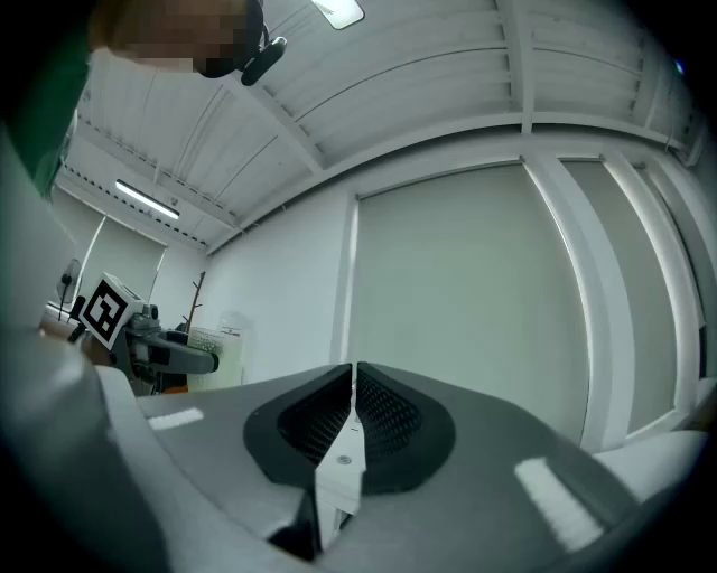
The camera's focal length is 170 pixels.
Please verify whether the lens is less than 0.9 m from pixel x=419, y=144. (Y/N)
N.
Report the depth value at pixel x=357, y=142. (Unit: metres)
1.503 m from the camera.
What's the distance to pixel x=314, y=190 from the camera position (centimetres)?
202.6 cm from the camera.
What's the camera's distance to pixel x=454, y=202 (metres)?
Close to 1.262 m.
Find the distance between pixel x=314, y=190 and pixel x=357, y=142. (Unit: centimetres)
~82.5 cm
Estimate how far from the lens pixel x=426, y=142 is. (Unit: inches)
That's 54.7 in.
